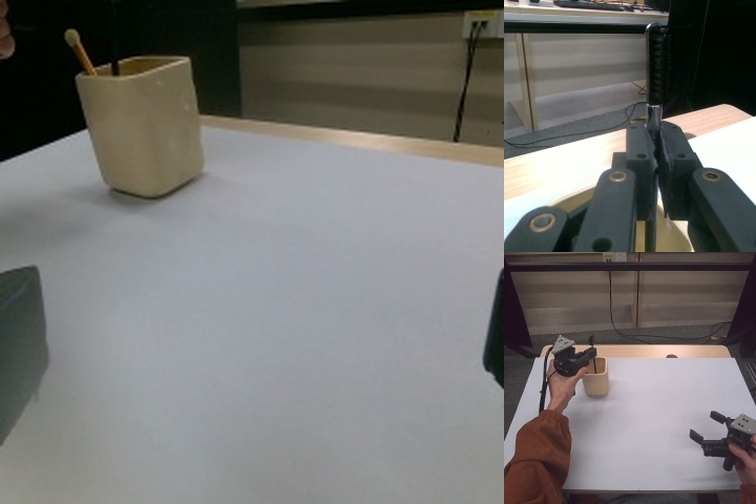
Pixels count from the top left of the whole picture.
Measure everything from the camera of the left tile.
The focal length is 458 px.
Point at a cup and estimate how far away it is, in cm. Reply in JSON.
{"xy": [141, 126], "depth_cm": 38.1}
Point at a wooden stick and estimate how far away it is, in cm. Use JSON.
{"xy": [78, 47], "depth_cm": 39.9}
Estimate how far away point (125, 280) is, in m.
0.31
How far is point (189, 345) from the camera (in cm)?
25.0
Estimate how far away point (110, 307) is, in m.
0.29
